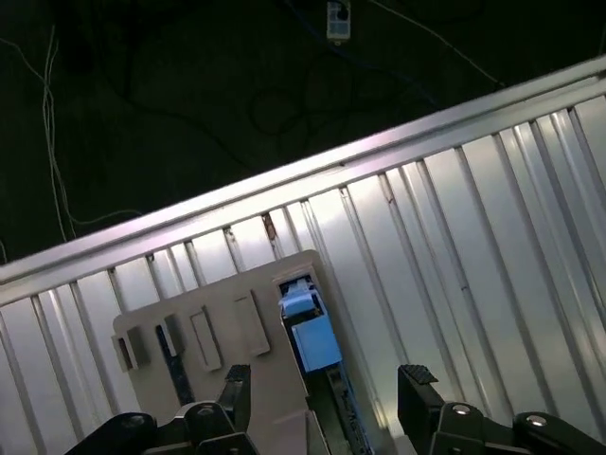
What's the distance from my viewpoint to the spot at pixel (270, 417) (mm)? 350 mm.
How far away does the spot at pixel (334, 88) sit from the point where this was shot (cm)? 121 cm.
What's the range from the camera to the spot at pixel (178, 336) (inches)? 14 in.
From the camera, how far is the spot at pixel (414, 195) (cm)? 37 cm.
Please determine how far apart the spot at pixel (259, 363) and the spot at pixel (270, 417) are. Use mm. 52 mm.
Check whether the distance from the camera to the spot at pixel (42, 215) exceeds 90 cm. Yes.
